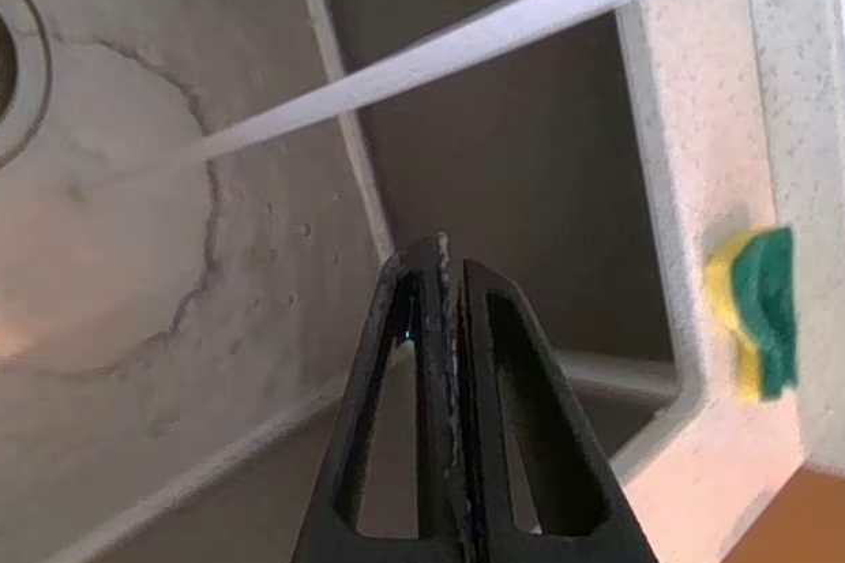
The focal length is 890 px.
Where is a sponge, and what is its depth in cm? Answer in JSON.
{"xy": [761, 311], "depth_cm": 48.8}
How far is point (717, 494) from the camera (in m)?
0.508
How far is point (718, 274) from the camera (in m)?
0.468
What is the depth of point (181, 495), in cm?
51.3
